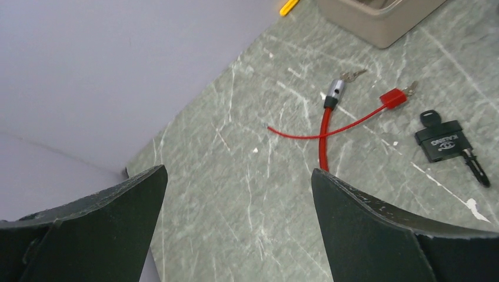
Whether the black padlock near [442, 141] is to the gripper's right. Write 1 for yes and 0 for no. 1
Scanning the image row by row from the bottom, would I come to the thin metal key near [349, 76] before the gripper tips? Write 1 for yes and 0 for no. 0
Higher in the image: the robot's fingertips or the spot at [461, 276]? the robot's fingertips
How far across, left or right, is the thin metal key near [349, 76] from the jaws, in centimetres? right: 19.9
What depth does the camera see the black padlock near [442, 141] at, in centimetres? 36.1
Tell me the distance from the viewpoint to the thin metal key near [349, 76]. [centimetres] 49.6
